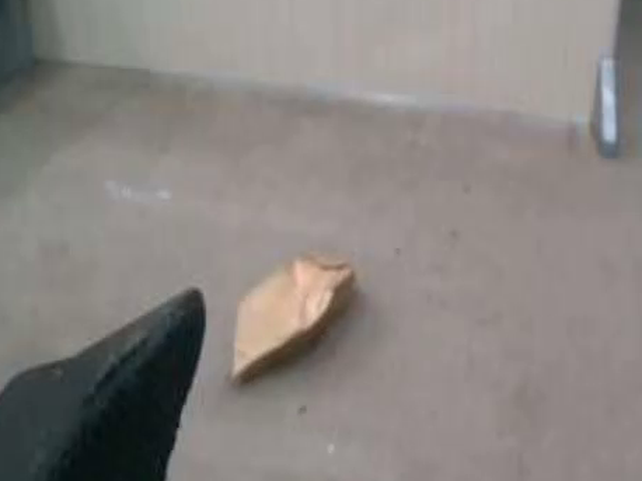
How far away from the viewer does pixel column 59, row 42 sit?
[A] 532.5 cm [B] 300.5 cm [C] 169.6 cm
C
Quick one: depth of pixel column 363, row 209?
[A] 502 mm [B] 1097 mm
B
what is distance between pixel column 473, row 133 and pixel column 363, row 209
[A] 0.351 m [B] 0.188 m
A
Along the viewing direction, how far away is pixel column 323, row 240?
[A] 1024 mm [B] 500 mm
A
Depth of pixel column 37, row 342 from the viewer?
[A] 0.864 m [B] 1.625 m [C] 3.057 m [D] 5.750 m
A
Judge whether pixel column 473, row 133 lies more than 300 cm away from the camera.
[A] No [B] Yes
A
